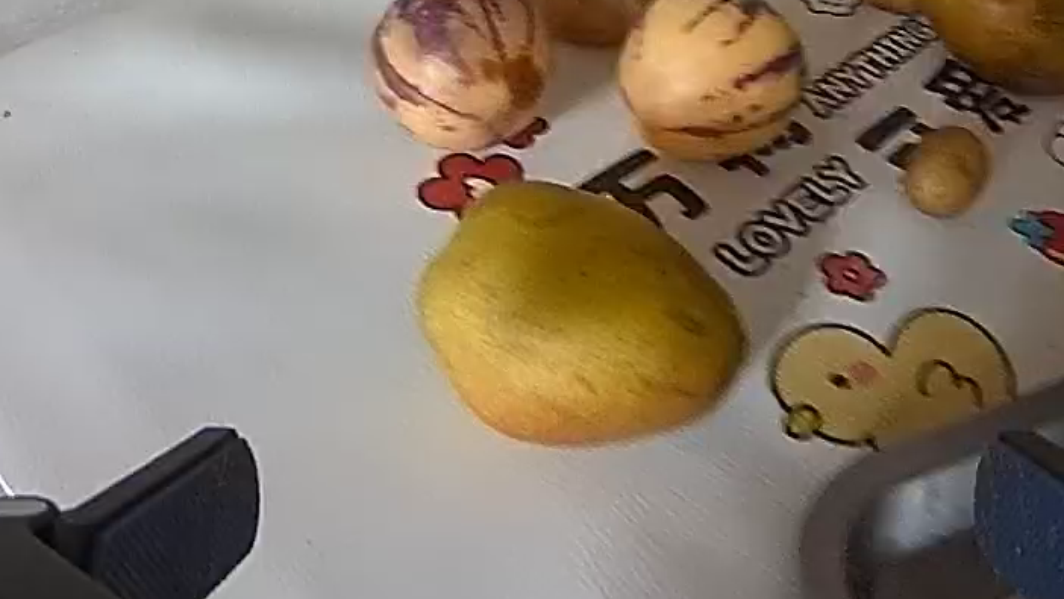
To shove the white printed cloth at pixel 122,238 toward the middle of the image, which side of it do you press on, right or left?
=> Left.
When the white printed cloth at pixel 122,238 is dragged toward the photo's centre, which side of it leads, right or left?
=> Right.
